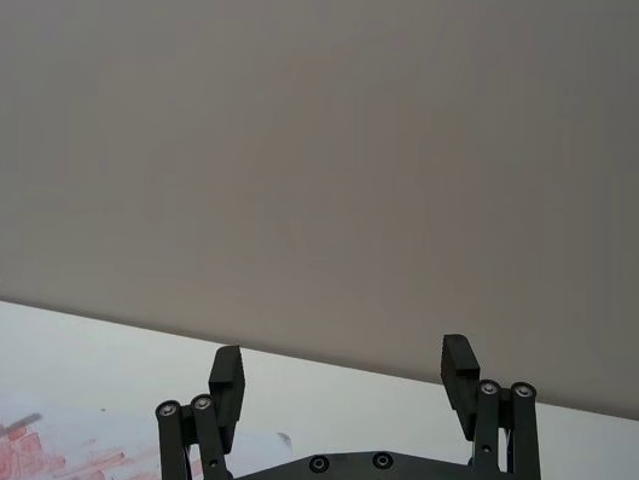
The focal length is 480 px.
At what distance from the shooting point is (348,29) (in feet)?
1.087

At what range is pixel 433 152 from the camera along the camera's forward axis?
0.353 meters

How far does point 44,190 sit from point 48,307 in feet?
0.489

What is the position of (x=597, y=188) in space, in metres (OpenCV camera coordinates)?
(0.196, -0.037, 0.330)

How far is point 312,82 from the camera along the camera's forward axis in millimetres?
355

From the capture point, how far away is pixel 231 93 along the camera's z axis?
37.7 cm

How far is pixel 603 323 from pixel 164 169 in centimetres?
39.1

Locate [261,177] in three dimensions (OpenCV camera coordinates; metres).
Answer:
(-0.049, -0.053, 0.403)

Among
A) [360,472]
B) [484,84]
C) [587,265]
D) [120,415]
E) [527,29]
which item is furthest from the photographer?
[120,415]

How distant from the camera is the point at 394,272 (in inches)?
16.04

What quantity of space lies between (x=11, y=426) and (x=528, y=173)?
1.449ft

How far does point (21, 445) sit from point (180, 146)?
0.262m

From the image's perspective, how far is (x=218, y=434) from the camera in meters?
0.130

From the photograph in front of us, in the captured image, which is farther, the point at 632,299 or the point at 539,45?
the point at 632,299

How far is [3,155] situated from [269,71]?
300 mm

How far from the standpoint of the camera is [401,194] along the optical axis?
37.4 cm

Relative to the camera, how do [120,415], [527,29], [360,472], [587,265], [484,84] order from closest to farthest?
[360,472], [527,29], [484,84], [587,265], [120,415]

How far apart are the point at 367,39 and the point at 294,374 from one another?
0.296 m

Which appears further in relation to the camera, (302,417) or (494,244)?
(302,417)

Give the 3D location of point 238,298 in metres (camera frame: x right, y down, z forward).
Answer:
(-0.079, 0.057, 0.468)

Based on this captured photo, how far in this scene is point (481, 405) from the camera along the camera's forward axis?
13.6 cm

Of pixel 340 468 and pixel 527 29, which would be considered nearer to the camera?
pixel 340 468

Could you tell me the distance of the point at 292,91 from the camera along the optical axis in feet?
1.191
